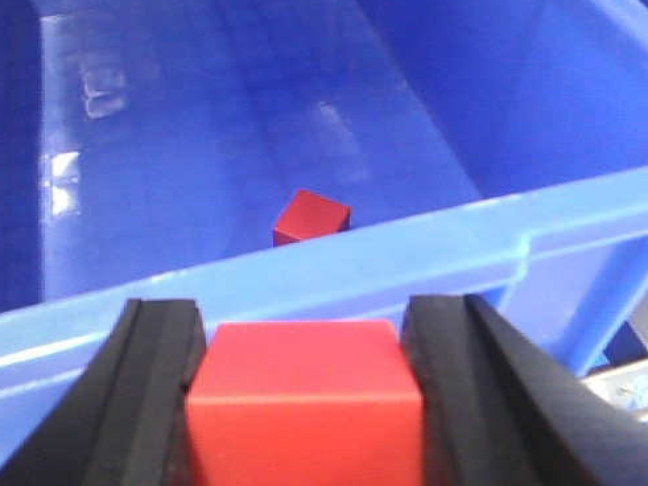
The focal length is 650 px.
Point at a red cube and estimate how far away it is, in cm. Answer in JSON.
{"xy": [313, 217], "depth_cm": 37.7}
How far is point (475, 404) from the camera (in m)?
0.083
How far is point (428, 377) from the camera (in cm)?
9.0
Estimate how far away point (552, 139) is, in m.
0.348
